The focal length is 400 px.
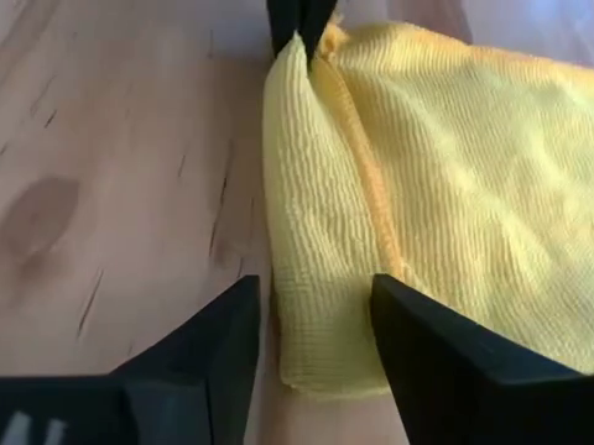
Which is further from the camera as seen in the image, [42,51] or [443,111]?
[443,111]

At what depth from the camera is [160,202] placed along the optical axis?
0.115 meters

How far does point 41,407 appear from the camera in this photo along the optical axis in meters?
0.034

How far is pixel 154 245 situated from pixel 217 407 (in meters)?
0.059

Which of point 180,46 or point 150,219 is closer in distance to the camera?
point 150,219

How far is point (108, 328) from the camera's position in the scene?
0.096 meters

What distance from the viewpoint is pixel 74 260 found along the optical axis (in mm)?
101

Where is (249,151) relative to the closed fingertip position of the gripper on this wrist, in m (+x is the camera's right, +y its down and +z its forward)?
(-0.022, -0.042, 0.022)

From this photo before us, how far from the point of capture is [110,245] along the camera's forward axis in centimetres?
10.6

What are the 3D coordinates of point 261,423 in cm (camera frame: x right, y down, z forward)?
(-0.9, 4.9, 9.6)

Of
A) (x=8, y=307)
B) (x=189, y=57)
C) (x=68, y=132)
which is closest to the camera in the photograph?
(x=8, y=307)

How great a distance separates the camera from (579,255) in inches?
5.75

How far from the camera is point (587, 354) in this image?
0.128 m

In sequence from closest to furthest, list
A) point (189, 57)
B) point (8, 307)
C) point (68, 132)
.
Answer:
1. point (8, 307)
2. point (68, 132)
3. point (189, 57)

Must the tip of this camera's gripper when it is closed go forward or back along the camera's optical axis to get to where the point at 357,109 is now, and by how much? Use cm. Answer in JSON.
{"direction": "forward", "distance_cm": 3.6}

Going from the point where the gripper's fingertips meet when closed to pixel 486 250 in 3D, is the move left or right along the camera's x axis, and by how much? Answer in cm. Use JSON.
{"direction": "right", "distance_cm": 5.5}

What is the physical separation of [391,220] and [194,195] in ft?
0.202

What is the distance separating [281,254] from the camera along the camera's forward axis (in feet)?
0.368

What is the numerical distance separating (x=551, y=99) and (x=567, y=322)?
9.9 centimetres

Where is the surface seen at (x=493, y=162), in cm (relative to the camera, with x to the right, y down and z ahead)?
(7.4, -2.3, 15.3)

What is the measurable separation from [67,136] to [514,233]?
0.148 m

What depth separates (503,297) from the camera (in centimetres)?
12.8

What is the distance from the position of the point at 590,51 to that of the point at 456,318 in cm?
21.9

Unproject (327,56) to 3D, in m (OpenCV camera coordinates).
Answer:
(0.011, -0.063, 0.153)

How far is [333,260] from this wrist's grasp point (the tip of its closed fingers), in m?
0.010

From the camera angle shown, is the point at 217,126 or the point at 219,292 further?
the point at 217,126

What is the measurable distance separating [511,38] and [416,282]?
0.157 meters
